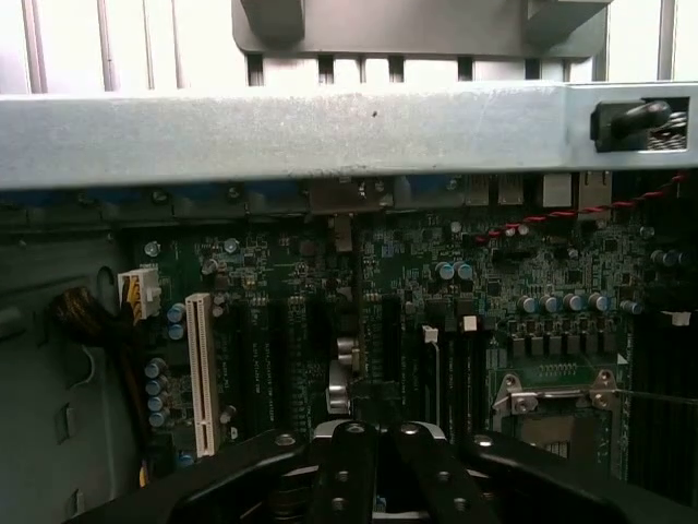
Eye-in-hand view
Q1. The surface at <261, 52> from the surface at <139, 417>, distance in centimetres? Round it.
A1. 21cm

Q2. Can you see whether the surface at <676, 158> or the surface at <139, 417> is farther from the camera?
A2. the surface at <139, 417>

Q3. Let me know the depth of the surface at <382, 312>. Report lengths in centimetres. Round it.
A3. 23cm

Q4. Distance from the surface at <382, 312> to the surface at <197, 52> in centimetres? Round it.
A4. 18cm

Q5. Work out how far the surface at <396, 268> is from the surface at <275, 71>. Report lengths in centimetres. Round it.
A5. 13cm

Q6. Depth estimate for the surface at <396, 268>, please. Report lengths in centimetres. Round it.
A6. 23cm

Q7. what is distance of the surface at <261, 52> to the camera
Report lengths in centimetres. Round it.
A7. 24cm

